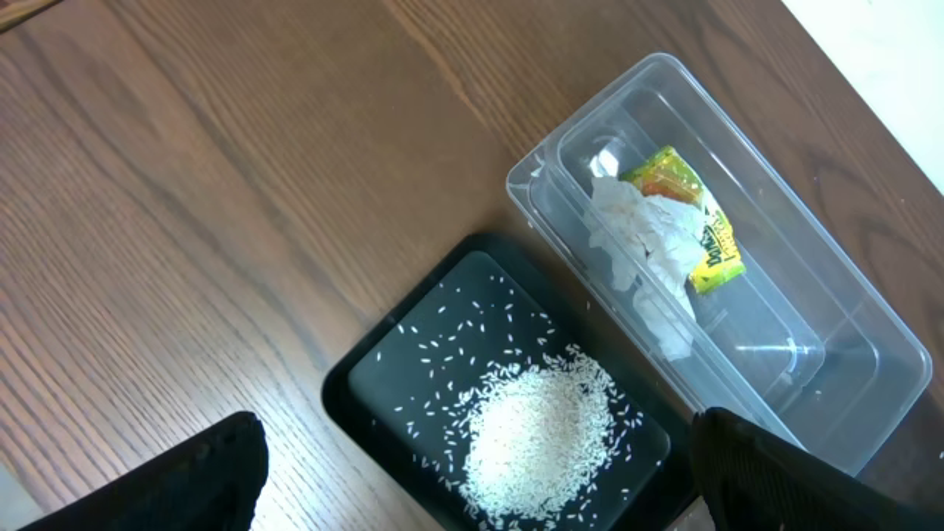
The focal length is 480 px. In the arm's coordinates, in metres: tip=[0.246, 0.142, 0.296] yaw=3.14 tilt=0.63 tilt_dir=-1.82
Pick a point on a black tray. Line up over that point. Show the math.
Black tray: pixel (487, 279)
Spot straight below the gripper: (406, 361)
Gap right in the picture: about 0.067 m
Gap up in the picture: about 0.070 m
Picture right, in the arm's axes = (cos(yaw), sin(yaw)) = (cos(3.14), sin(3.14)) = (-1.000, 0.002)
Picture up, in the arm's axes = (-sin(yaw), cos(yaw)) = (-0.002, -1.000)
Move = gap right * picture right + gap up * picture up = 0.067 * (-1.000, 0.002) + 0.070 * (-0.002, -1.000) = (-0.067, -0.070) m
New position = tip + move = (0.246, 0.142) + (-0.067, -0.070) = (0.179, 0.072) m
Distance to move = sqrt((-0.067)^2 + (-0.070)^2) = 0.097 m
Already lined up (within 0.02 m)? 0.097 >= 0.02, so no
